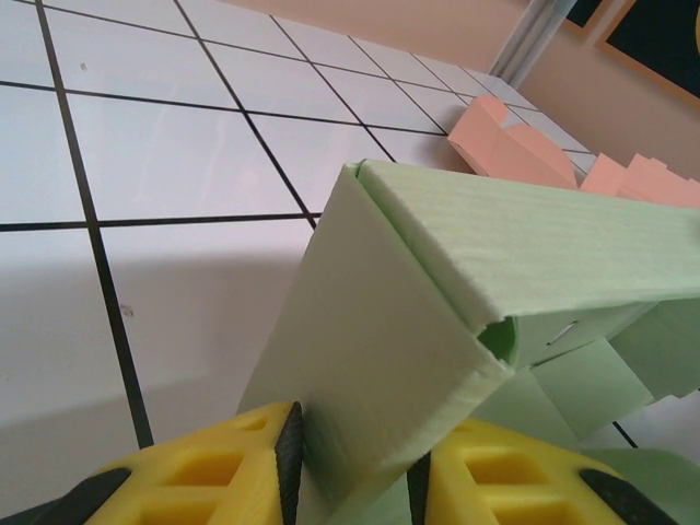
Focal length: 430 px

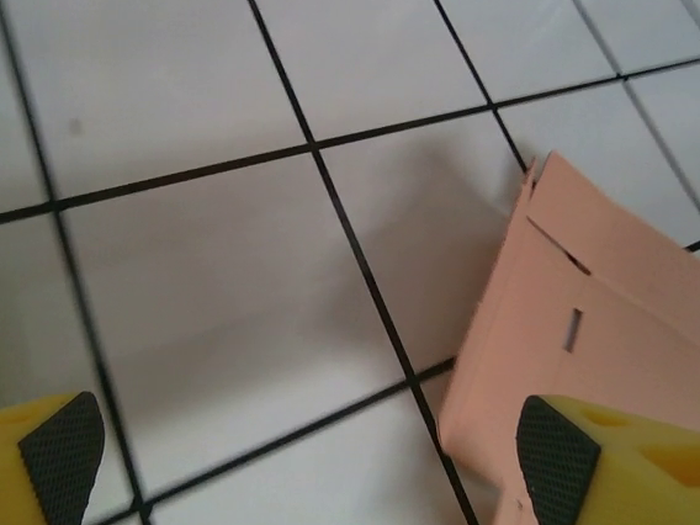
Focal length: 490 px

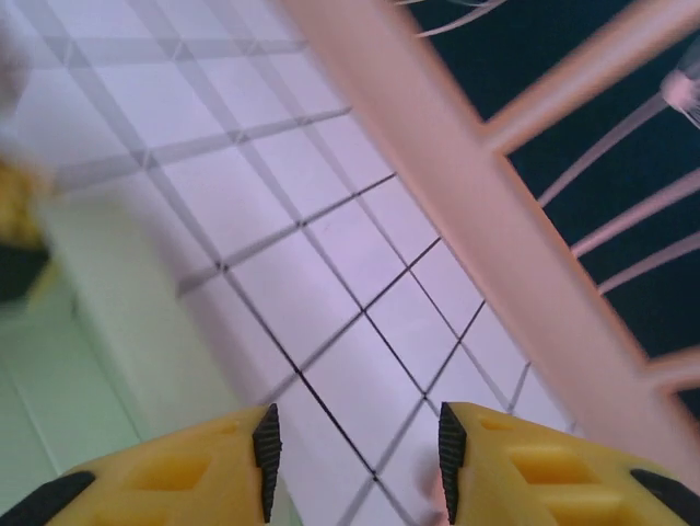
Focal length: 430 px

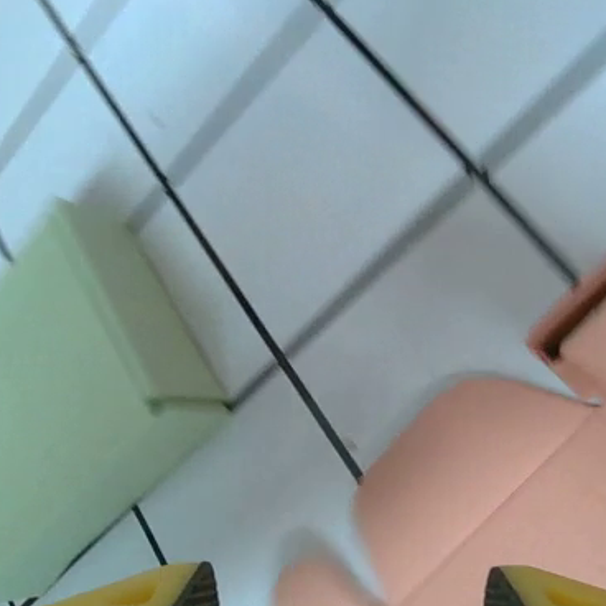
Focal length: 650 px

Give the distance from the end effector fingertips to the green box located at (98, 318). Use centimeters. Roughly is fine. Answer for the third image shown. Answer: Approximately 11 cm.
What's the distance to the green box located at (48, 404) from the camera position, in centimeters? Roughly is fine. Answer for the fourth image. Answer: Approximately 26 cm.
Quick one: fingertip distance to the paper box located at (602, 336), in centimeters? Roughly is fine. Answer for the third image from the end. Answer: 18 cm.
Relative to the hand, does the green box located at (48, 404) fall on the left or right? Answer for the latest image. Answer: Looks like left.
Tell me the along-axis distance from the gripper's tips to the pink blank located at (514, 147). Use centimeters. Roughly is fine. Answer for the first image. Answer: 36 cm or so.
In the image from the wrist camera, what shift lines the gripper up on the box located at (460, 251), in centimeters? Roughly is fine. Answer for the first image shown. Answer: That's 1 cm to the right and 5 cm up.
